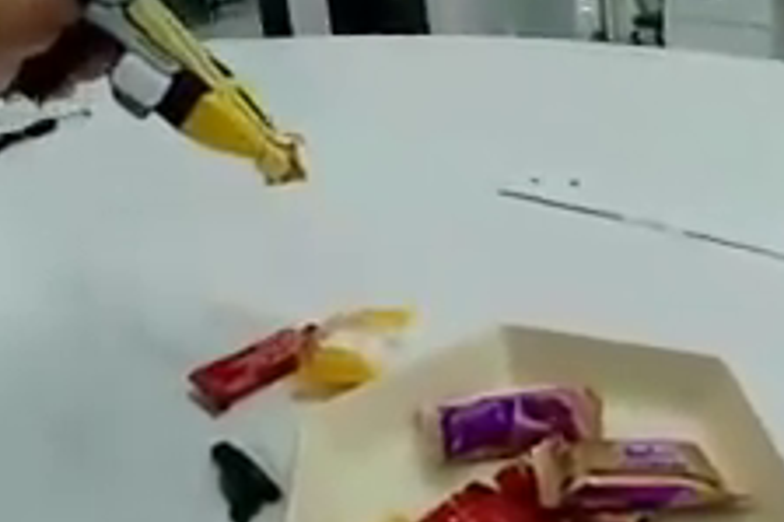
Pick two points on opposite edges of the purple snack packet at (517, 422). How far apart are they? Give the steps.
Actual size: about 7.4 cm
Opposite edges: (436, 435), (599, 410)
Apparent size = sqrt((599 - 436)^2 + (435 - 410)^2) = 165 px
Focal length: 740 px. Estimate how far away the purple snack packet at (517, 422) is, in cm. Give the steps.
Distance = focal length * actual size / apparent size = 740 * 7.4 / 165 = 33.2 cm
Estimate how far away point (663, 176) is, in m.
0.62
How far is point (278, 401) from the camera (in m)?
0.40
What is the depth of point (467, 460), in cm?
32.4
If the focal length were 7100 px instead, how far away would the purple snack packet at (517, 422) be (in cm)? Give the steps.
Distance = focal length * actual size / apparent size = 7100 * 7.4 / 165 = 318.4 cm
